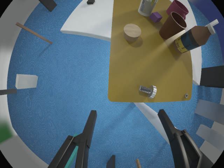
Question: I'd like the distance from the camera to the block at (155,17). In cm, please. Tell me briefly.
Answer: Its depth is about 19.9 centimeters.

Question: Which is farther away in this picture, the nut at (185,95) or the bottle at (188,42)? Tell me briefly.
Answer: Probably the nut.

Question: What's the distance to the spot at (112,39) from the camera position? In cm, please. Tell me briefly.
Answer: Looks like 23.7 centimeters.

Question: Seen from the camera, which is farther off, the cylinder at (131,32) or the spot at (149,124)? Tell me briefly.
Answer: My answer is the spot at (149,124).

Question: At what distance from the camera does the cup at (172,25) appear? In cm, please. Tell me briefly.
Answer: I'd say 14.4 centimeters.

